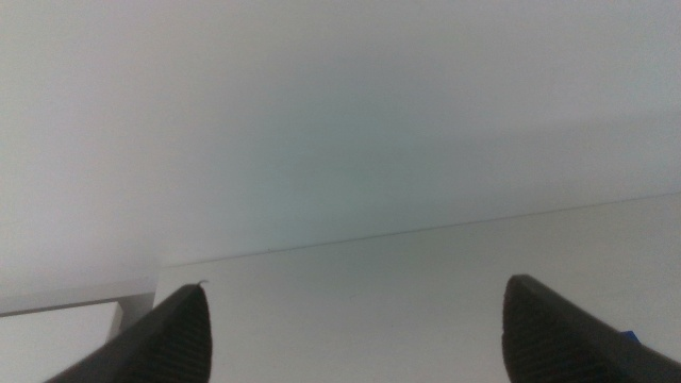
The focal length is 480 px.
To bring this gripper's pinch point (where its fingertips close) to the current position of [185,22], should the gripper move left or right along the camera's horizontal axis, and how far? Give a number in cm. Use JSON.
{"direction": "left", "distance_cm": 18.3}

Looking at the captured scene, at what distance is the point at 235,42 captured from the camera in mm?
564

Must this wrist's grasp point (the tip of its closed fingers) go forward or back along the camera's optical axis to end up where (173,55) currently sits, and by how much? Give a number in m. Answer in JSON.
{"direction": "forward", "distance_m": 0.445}

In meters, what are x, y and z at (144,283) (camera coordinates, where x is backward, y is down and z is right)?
(-0.788, 0.146, -0.329)

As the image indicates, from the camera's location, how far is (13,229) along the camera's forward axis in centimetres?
68.5

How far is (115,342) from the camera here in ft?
0.291

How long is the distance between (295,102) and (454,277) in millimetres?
342

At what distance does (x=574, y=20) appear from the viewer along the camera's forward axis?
604 mm

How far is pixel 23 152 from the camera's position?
2.014 feet

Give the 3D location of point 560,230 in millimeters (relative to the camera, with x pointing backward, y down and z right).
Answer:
(-761, 57, 338)

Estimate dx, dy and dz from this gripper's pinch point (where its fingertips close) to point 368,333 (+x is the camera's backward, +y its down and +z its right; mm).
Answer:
(-530, 159, 27)

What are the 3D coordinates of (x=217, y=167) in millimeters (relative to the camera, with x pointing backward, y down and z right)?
(-667, -37, -177)

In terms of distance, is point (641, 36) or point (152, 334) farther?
point (641, 36)

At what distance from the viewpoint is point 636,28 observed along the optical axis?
24.46 inches

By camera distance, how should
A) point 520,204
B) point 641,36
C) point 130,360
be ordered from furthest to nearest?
1. point 520,204
2. point 641,36
3. point 130,360

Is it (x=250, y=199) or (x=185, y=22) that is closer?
(x=185, y=22)

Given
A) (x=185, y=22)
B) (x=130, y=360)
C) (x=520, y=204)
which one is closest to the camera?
(x=130, y=360)

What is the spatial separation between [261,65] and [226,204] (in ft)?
0.738

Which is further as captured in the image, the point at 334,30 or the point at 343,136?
the point at 343,136

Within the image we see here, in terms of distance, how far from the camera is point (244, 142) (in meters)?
0.648

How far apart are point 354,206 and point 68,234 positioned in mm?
421

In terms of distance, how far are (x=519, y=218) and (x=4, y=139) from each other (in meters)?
0.742

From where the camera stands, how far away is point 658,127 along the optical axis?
0.731 metres

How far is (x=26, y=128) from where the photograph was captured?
1.948 ft

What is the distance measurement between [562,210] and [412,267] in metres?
0.276

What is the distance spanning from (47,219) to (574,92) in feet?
2.488

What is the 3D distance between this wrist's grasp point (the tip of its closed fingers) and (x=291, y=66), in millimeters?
512
